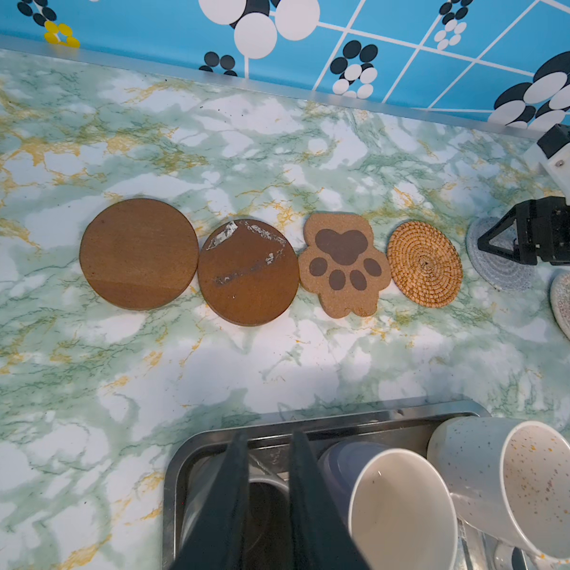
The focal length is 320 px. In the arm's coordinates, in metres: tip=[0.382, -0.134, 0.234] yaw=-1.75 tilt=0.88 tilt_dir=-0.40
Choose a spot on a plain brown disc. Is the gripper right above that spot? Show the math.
Plain brown disc: at (139, 254)
Going straight down, the gripper lands at: (202, 418)
Gap right in the picture ≈ -0.072 m
Gap up in the picture ≈ 0.140 m
Picture right, in the arm's axes = (cos(yaw), sin(yaw)) = (cos(-1.75), sin(-1.75)) = (-0.178, -0.984)
Picture up, in the arm's axes = (-sin(yaw), cos(yaw)) = (0.984, -0.178)
Move = gap right × picture right + gap up × picture up = -0.072 × (-0.178, -0.984) + 0.140 × (0.984, -0.178) = (0.151, 0.046) m
Target = tip + move = (0.382, -0.134) + (0.151, 0.046) = (0.533, -0.088) m
Distance to move = √(0.151² + 0.046²) = 0.158 m
Lined up (within 0.02 m)? 0.158 ≥ 0.02, so no
